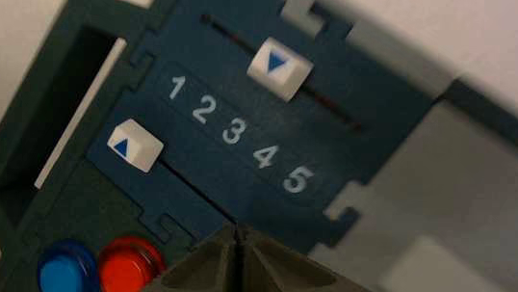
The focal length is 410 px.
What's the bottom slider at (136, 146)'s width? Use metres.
Looks like 0.014 metres.
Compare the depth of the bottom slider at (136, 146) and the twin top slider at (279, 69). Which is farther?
My answer is the bottom slider.
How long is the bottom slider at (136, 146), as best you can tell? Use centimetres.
Best guess, 2.0 centimetres.
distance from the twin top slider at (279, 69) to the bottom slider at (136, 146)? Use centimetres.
Just about 5.9 centimetres.
